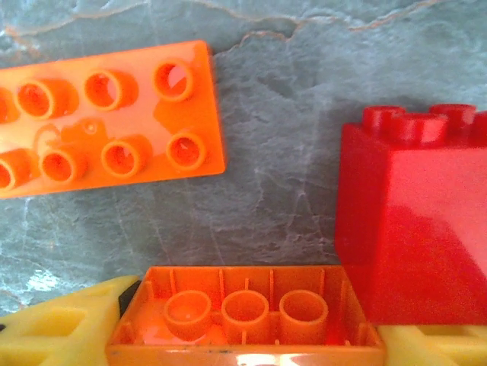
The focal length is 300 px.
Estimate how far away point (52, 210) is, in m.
0.092
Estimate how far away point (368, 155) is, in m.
0.061
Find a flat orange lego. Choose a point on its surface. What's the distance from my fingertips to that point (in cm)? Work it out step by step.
Where the fingertips would meet: pixel (247, 292), depth ≈ 9.3 cm
Flat orange lego: pixel (106, 114), depth ≈ 7.1 cm
Forward = object depth - fingertip depth = 7.1 - 9.3 = -2.2 cm
Right of the fingertips ≈ -3.4 cm
Down from the fingertips ≈ -5.1 cm
Total distance = √(forward² + right² + down²) = √((-2.2)² + (-3.4)² + (-5.1)²) = 6.5 cm
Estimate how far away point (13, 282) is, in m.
0.102
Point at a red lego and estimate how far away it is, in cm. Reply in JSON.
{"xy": [414, 221], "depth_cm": 5.5}
